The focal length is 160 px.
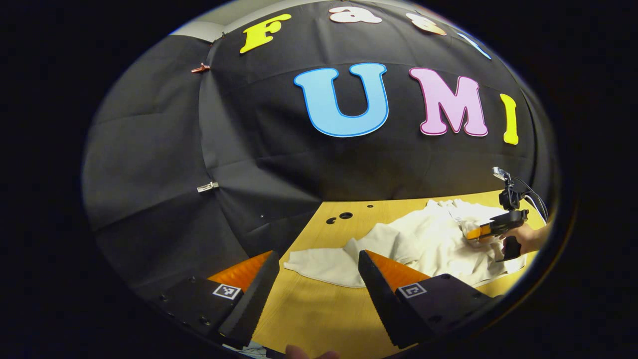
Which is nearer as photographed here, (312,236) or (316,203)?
(312,236)

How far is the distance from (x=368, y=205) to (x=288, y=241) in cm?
43.6

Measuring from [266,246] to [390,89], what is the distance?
0.94 meters

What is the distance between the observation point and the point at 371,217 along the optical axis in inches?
23.41

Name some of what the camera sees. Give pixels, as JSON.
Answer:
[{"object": "worktop", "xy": [309, 314]}]

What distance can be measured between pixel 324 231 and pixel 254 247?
400mm

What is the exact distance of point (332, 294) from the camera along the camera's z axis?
273mm

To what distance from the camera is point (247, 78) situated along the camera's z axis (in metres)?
0.51

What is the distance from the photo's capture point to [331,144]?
1.960 ft

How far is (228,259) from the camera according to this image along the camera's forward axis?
0.59m

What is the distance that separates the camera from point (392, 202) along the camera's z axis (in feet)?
2.24

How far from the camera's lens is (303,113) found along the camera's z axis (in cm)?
54.3

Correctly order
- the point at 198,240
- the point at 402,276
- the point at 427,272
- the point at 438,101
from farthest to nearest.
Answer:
the point at 198,240 > the point at 438,101 > the point at 427,272 > the point at 402,276

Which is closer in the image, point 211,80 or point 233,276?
point 233,276

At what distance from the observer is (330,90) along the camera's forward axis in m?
0.48

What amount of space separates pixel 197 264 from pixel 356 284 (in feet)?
2.16

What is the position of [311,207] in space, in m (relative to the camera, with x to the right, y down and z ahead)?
(-0.035, 0.145, 0.795)

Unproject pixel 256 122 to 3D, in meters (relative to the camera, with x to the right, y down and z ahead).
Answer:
(-0.265, -0.288, 0.609)
